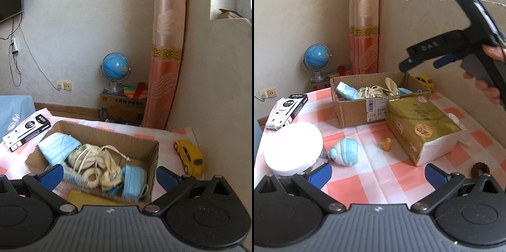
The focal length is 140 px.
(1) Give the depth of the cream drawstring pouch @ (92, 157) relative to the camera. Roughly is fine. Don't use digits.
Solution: Two hundred eighty-one millimetres
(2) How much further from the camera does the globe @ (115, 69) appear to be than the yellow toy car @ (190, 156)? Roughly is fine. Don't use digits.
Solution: Six hundred eleven millimetres
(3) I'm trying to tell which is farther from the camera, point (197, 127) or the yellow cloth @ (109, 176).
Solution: Point (197, 127)
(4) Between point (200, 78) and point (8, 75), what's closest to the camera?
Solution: Point (200, 78)
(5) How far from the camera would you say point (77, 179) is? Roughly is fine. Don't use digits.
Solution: Two hundred twenty-one millimetres
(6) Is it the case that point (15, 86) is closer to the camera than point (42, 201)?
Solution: No
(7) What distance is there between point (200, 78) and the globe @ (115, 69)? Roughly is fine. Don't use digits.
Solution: Six hundred twenty-two millimetres
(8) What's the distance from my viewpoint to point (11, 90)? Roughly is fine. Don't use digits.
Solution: One thousand three hundred twenty-eight millimetres
